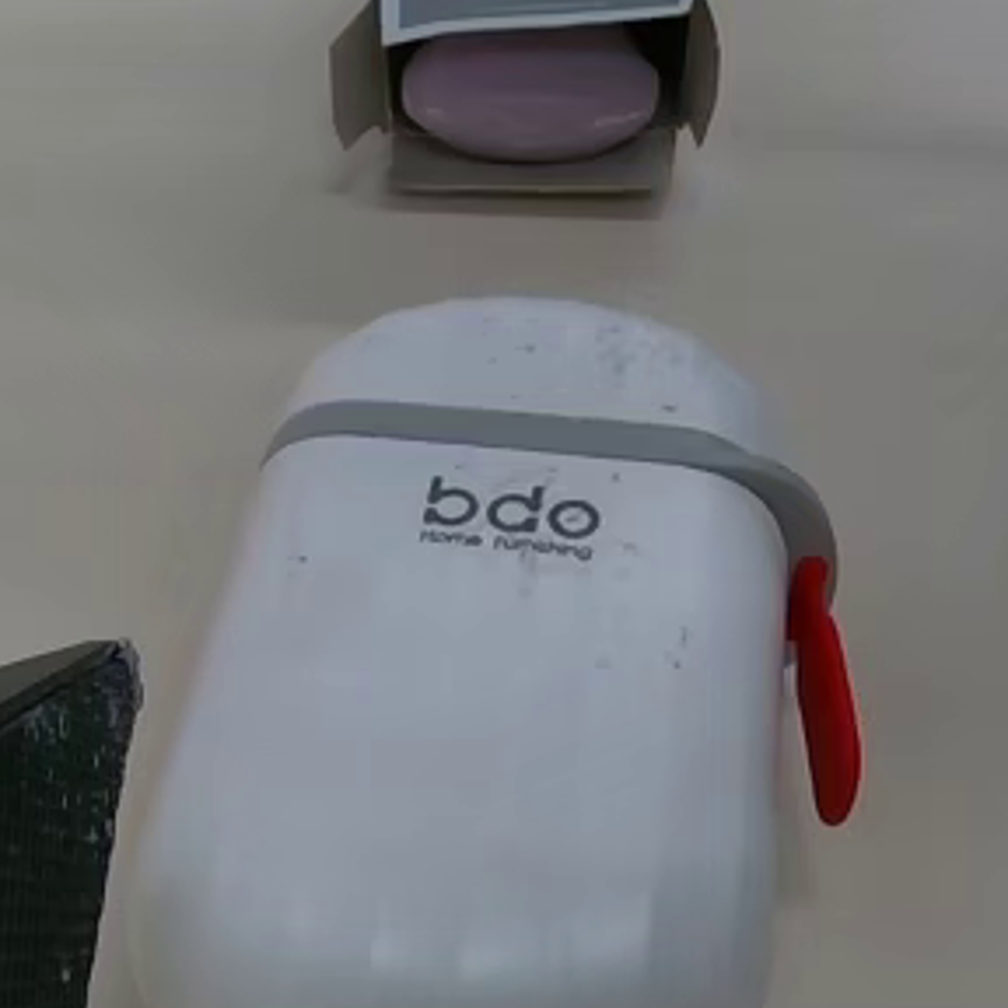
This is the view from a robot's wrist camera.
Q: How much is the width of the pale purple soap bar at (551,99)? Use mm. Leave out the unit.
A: 23
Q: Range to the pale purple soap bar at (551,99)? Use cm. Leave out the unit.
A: 25.3
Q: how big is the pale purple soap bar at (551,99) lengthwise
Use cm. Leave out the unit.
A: 4.7
